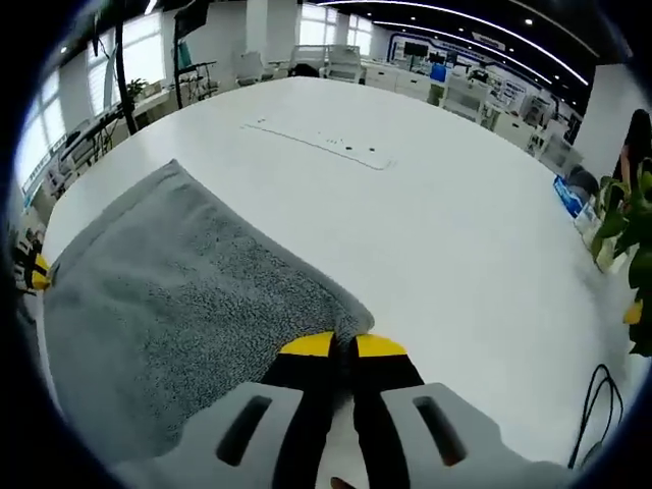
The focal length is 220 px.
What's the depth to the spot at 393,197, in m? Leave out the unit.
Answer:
0.226
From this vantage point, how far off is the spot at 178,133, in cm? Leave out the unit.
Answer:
34.4
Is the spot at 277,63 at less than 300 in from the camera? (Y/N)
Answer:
Y
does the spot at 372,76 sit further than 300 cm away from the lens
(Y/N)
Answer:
N
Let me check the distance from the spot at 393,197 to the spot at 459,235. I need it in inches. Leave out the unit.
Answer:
3.2
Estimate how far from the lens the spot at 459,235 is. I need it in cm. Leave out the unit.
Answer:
19.7
